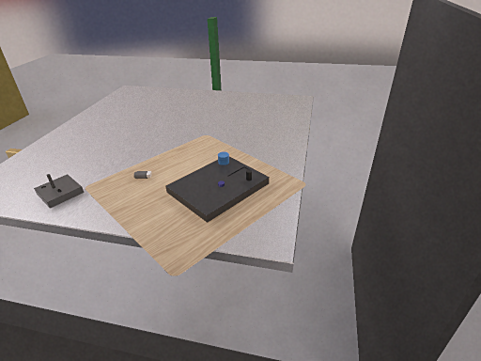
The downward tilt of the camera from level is 35°.
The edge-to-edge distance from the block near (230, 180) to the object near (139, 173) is 8 centimeters.
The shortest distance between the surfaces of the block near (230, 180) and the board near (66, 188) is 22 centimeters.
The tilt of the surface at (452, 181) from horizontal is 90°.
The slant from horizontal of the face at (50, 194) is 0°.
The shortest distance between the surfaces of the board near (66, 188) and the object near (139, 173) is 13 centimeters.
